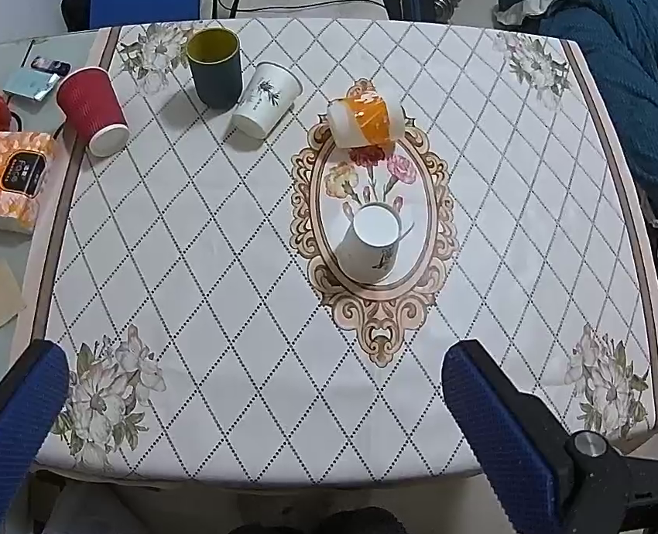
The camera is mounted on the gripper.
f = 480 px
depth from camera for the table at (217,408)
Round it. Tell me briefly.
Looks like 51 centimeters.
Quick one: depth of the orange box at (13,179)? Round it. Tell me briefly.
52 centimeters.
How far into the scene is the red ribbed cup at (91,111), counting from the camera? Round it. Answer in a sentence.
It's roughly 55 centimeters from the lens.
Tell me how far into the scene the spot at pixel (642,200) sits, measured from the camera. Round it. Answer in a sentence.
It's about 124 centimeters away.
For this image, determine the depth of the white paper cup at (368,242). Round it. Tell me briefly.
Maybe 50 centimeters.
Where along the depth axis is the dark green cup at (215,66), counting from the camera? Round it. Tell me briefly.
Depth: 55 centimeters.
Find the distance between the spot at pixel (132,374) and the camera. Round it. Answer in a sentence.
It's roughly 51 centimeters from the lens.
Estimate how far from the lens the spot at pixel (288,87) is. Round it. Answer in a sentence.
The camera is 60 centimeters from the spot at pixel (288,87).
